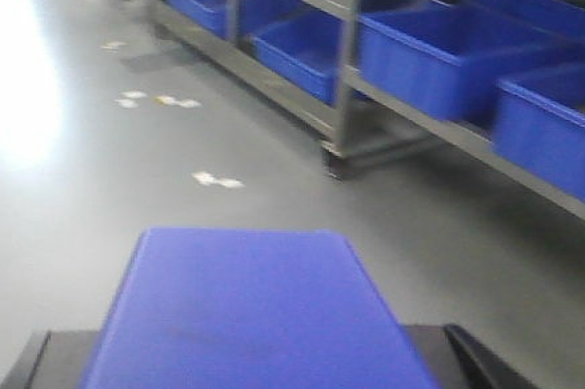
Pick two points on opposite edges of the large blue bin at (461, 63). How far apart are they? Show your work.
Physical size: about 49.1 cm
Endpoints: (360, 63), (556, 63)
Size in pixels = 556 - 360 = 196 px
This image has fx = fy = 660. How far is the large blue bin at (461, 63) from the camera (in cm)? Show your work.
Depth = focal length * physical size / size in pixels = 660 * 49.1 / 196 = 165.3 cm
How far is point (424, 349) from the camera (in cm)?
10.8
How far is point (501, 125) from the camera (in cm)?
145.8
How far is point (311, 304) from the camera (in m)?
0.099
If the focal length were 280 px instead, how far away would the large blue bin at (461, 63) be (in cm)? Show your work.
Depth = focal length * physical size / size in pixels = 280 * 49.1 / 196 = 70.1 cm
